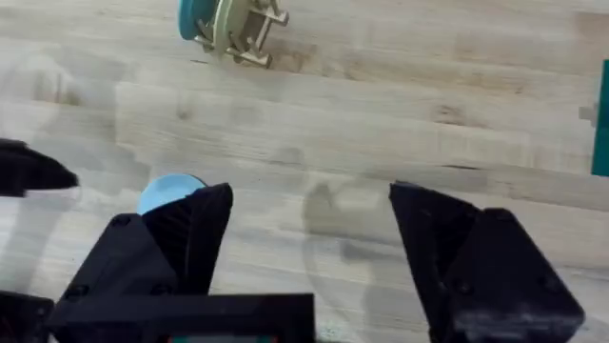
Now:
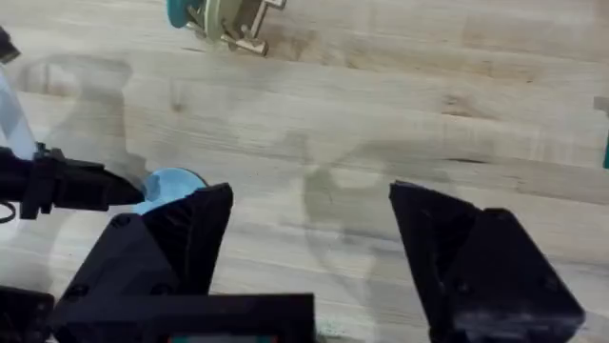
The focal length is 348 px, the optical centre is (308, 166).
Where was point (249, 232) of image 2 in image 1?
[249, 236]
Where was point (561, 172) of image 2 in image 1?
[552, 179]
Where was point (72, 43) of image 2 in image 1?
[85, 55]
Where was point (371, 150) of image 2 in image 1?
[369, 156]
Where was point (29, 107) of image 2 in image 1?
[40, 114]
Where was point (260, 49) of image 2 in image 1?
[264, 60]
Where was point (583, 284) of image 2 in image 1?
[578, 288]
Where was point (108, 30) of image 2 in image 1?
[120, 43]
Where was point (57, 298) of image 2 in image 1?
[57, 300]
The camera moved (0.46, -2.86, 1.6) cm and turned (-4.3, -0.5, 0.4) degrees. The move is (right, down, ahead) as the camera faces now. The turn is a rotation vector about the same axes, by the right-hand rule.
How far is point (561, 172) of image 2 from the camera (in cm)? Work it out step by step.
Match in image 1: (552, 179)
Lens distortion: small
With the camera's turn undone = (552, 179) rotated by (4.3, 0.5, -0.4) degrees = (557, 151)
Shift in y = 151 - 172 = -21 px
Pixels from centre = 151 - 166 = -15 px
Depth = (focal length × move down - pixels from centre × move ahead) / shift = (348 × (-2.86) - (-15) × 1.6) / (-21) = (-995.28 - (-24)) / (-21) = -971.28 / (-21) = 46.3 cm
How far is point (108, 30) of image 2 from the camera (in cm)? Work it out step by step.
Match in image 1: (120, 43)
Lens distortion: small
With the camera's turn undone = (120, 43) rotated by (4.3, 0.5, -0.4) degrees = (117, 15)
Shift in y = 15 - 30 = -15 px
Pixels from centre = 15 - 166 = -151 px
Depth = (focal length × move down - pixels from centre × move ahead) / shift = (348 × (-2.86) - (-151) × 1.6) / (-15) = (-995.28 - (-241.6)) / (-15) = -753.68 / (-15) = 50.2 cm
